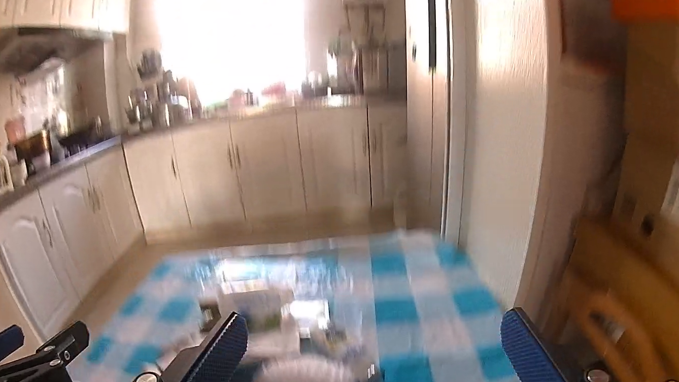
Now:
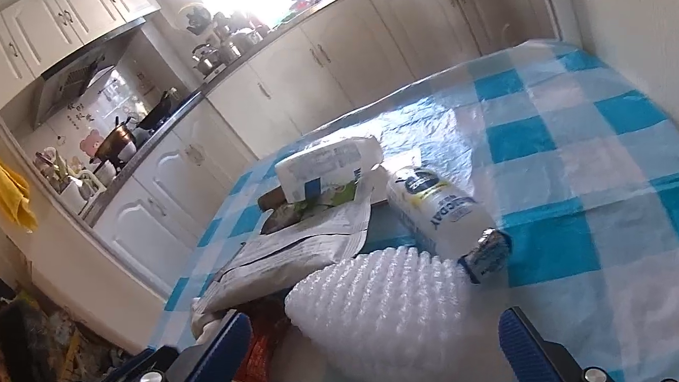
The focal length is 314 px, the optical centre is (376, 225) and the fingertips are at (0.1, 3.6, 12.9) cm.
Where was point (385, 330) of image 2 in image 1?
out of view
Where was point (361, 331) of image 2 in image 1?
out of view
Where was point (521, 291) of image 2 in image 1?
out of view
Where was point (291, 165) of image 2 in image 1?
[232, 293]
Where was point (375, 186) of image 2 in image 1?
[300, 327]
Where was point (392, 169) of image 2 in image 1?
[310, 316]
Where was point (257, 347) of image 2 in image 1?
out of view
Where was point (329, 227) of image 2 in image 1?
[271, 345]
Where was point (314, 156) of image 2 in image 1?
[251, 294]
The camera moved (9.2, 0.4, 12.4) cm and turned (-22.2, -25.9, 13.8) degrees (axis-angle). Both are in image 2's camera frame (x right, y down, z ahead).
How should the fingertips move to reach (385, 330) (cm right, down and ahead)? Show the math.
In image 1: out of view, so can't triangulate
Depth ≈ 12.5 cm
Right of the camera = (x − centre x) × depth ÷ focal length = (385 − 376) × 12.5 ÷ 314 = 0.4 cm
Down from the camera = (y − centre y) × depth ÷ focal length = (330 − 225) × 12.5 ÷ 314 = 4.2 cm
From the fingertips = (right, down, depth) − fingertips = (0.4, 4.2, 12.5) − (0.1, 3.6, 12.9) = (0.3, 0.6, -0.4) cm
Is that point where the fingertips would close? yes
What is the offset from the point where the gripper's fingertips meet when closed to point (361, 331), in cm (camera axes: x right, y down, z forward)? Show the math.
In image 1: out of view, so can't triangulate
Depth ≈ 12.8 cm
Right of the camera ≈ -0.6 cm
Down from the camera ≈ 4.5 cm
From the fingertips = (right, down, depth) − fingertips = (-0.6, 4.5, 12.8) − (0.1, 3.6, 12.9) = (-0.7, 0.9, -0.1) cm
Is that point where the fingertips would close? yes
